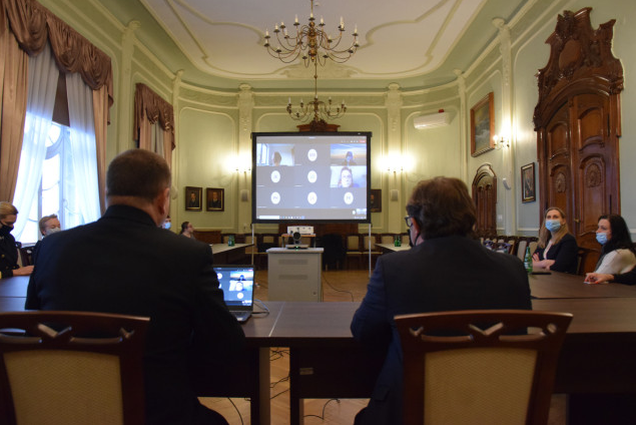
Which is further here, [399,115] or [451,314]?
[399,115]

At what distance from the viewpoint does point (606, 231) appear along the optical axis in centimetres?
322

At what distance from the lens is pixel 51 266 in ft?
3.55

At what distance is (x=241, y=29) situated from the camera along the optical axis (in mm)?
7349

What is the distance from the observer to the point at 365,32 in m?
7.49

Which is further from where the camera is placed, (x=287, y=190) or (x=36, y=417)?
(x=287, y=190)

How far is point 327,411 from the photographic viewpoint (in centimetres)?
236

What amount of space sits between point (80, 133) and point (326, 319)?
18.1 ft

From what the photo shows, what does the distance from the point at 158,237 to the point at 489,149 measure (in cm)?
793

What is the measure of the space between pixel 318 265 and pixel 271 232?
18.2 ft

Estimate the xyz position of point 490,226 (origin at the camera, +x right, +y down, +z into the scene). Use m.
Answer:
(3.50, 0.27, 7.88)

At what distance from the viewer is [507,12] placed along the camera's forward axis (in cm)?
662

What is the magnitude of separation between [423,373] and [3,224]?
4036 millimetres

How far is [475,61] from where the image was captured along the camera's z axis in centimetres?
834

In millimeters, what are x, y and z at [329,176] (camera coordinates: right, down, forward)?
(135, -438, 4765)

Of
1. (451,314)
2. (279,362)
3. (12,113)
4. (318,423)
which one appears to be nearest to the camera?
(451,314)

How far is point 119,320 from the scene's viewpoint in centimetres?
91

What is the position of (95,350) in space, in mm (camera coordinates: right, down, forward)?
(-549, 340, 956)

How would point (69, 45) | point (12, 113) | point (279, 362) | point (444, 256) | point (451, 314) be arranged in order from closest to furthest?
point (451, 314) < point (444, 256) < point (279, 362) < point (12, 113) < point (69, 45)

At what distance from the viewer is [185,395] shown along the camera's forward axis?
113 centimetres

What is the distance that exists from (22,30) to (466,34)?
7.08 metres

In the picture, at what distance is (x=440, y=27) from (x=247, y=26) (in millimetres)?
3617

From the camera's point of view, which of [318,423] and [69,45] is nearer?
[318,423]
